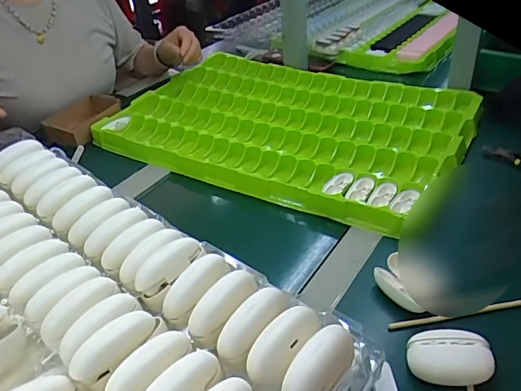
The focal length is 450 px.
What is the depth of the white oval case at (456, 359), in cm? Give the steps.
Edge pixels: (406, 351), (495, 363)
Physical size ≈ 8.0 cm
Size in pixels = √((495 − 406)² + (363 − 351)²) = 90 px
Distance from the camera = focal length × physical size ÷ size in pixels = 450 × 8.0 ÷ 90 = 40.0 cm
